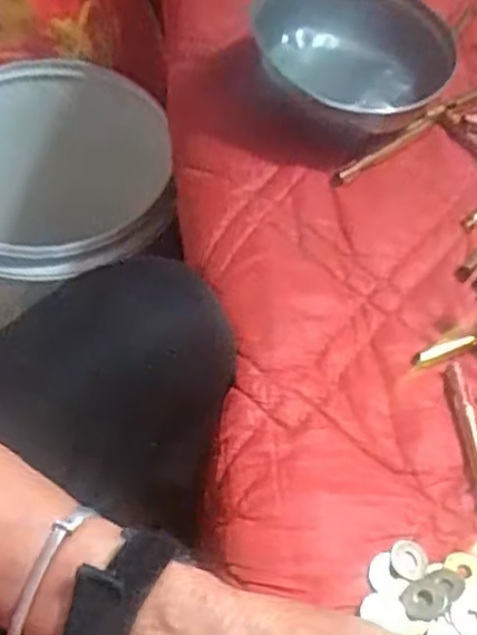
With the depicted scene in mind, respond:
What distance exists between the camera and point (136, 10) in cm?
105.9

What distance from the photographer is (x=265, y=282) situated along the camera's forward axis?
1.562 ft

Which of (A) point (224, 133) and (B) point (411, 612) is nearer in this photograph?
(B) point (411, 612)

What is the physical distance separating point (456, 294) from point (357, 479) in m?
0.15

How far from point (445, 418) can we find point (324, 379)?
0.239ft

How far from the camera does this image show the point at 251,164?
1.809 feet

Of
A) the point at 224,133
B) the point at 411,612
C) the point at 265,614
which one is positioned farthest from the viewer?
the point at 224,133

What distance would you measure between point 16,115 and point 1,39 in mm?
160

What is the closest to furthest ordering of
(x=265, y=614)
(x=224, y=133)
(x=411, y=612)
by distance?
(x=265, y=614) < (x=411, y=612) < (x=224, y=133)

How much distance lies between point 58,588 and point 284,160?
0.35 metres

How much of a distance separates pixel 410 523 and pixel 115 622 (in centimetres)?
17.5

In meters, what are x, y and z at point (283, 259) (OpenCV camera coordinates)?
(0.029, -0.034, 0.494)

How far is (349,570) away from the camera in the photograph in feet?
1.20

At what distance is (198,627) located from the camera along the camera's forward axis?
278 millimetres

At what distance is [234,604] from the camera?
0.937 feet

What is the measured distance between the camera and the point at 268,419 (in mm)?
418

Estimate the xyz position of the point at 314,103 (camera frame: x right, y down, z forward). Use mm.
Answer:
(50, -135, 522)

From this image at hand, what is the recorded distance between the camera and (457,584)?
360 millimetres

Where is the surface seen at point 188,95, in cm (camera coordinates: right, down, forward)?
(-3.6, -16.0, 59.9)

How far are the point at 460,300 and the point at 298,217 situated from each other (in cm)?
12.0

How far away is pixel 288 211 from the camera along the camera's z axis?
1.707 feet

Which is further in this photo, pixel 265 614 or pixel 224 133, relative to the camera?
pixel 224 133
